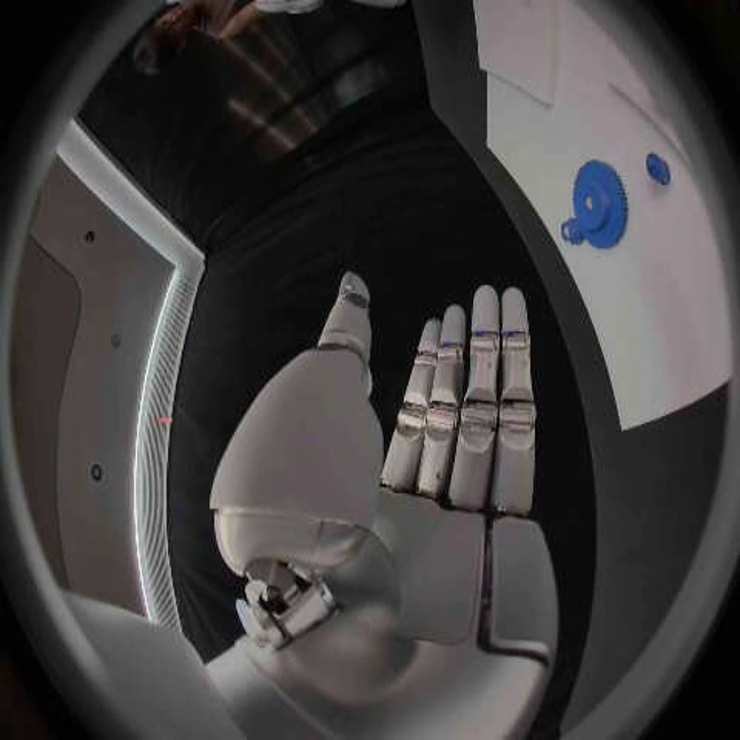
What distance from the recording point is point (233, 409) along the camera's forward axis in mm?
797

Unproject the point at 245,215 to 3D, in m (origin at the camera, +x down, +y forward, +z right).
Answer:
(-0.810, 1.085, -0.827)

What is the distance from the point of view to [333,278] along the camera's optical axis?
0.722 metres

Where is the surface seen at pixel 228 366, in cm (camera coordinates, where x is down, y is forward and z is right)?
(-2.0, 86.6, -68.4)

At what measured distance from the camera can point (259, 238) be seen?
984mm

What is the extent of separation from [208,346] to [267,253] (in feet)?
1.771

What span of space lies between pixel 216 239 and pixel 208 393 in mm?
949

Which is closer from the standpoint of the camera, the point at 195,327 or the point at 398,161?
the point at 398,161

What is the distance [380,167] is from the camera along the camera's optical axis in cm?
76.4

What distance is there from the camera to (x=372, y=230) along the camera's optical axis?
2.299ft

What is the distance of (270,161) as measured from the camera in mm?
872

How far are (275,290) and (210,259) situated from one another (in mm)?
975

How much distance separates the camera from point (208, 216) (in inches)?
40.48

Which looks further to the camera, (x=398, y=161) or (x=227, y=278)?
(x=227, y=278)

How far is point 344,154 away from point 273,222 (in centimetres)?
46.8

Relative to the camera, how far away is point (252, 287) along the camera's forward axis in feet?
2.989
